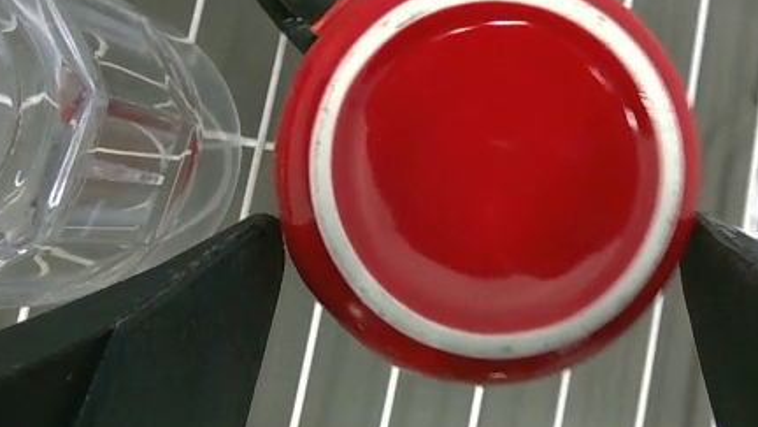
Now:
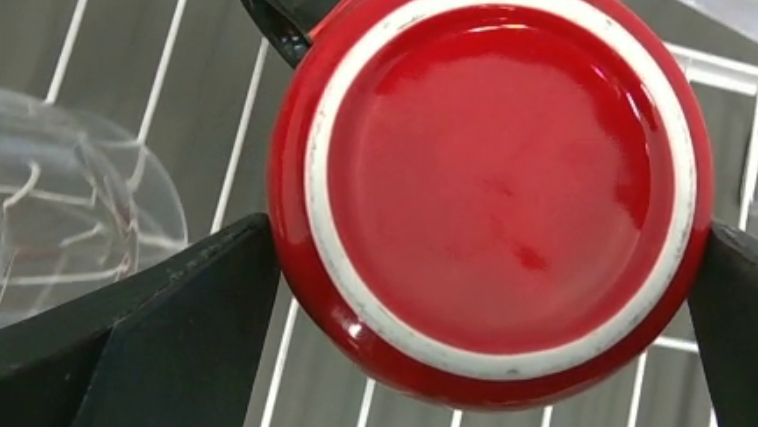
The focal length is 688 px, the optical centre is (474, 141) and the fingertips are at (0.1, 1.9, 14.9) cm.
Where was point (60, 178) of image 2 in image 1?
[137, 57]
